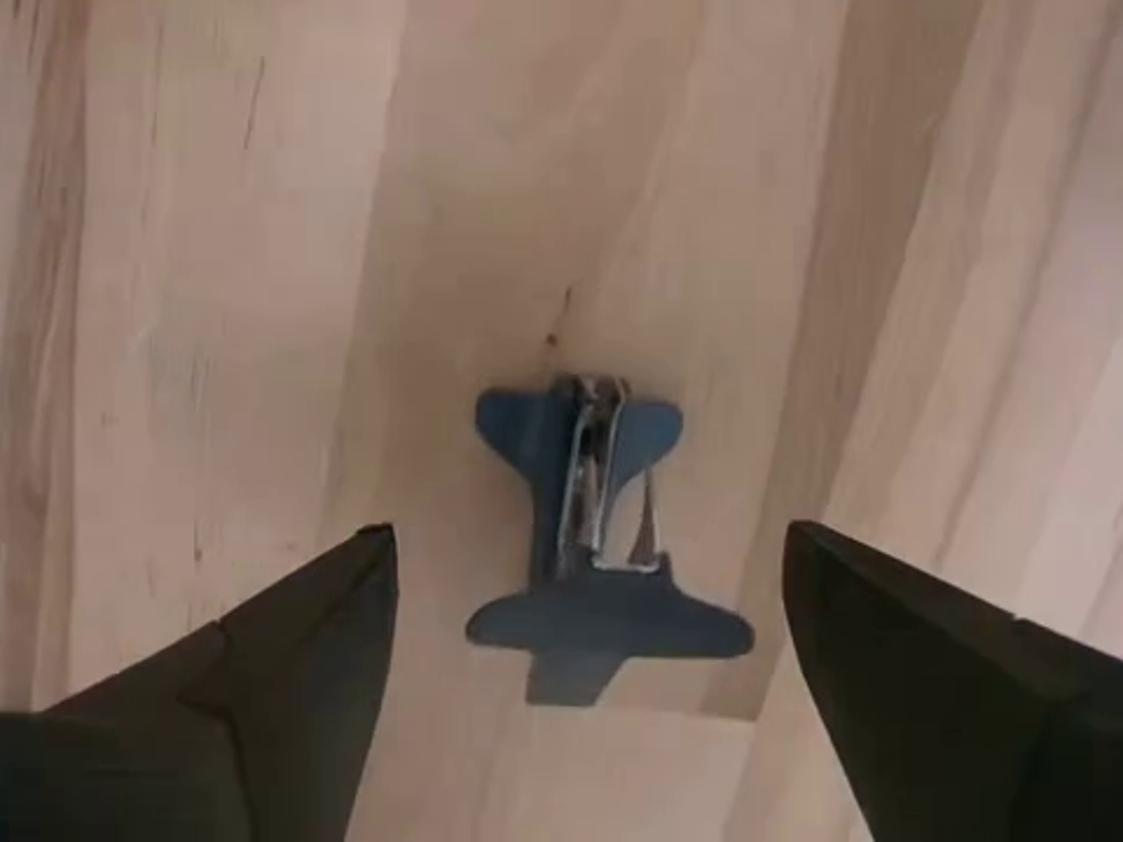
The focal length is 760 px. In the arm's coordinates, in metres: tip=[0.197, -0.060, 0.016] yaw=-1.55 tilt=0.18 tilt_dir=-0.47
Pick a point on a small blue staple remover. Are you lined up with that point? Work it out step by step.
Small blue staple remover: at (588, 543)
Where the gripper would land: (573, 504)
Error right in the picture ≈ 0.003 m
Error up in the picture ≈ -0.007 m
Picture right, in the arm's axes = (cos(yaw), sin(yaw)) = (cos(-1.55), sin(-1.55)) = (0.021, -1.000)
Picture up, in the arm's axes = (-sin(yaw), cos(yaw)) = (1.000, 0.021)
Move = error right × picture right + error up × picture up = 0.003 × (0.021, -1.000) + (-0.007) × (1.000, 0.021) = (-0.007, -0.003) m
New position = tip + move = (0.197, -0.060) + (-0.007, -0.003) = (0.190, -0.063) m
Distance to move = √((-0.007)² + (-0.003)²) = 0.008 m
Lined up (within 0.02 m)? 0.008 < 0.02, so yes
